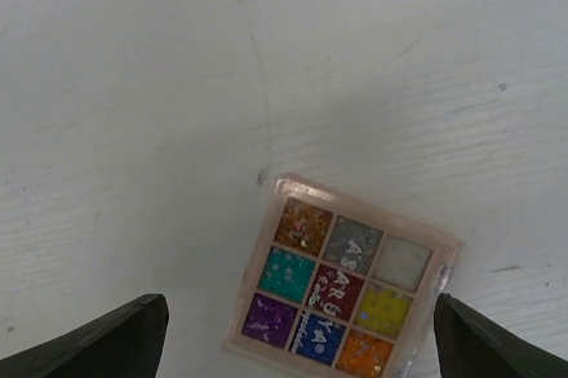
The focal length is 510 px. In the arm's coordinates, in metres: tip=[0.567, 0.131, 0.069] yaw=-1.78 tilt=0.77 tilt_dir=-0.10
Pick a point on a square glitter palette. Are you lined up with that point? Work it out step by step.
Square glitter palette: pixel (344, 279)
Going straight down, the gripper lands at: (314, 286)
Error right in the image ≈ 0.012 m
Error up in the image ≈ 0.003 m
Image right, in the arm's axes = (cos(yaw), sin(yaw)) = (cos(-1.78), sin(-1.78)) = (-0.208, -0.978)
Image up, in the arm's axes = (-sin(yaw), cos(yaw)) = (0.978, -0.208)
Move = error right · image right + error up · image up = 0.012 · (-0.208, -0.978) + 0.003 · (0.978, -0.208) = (0.000, -0.012) m
Goal = tip + move = (0.567, 0.131) + (0.000, -0.012) = (0.567, 0.119) m
Length of the move = √(0.000² + (-0.012)²) = 0.012 m
Lined up (within 0.02 m)? 0.012 < 0.02, so yes
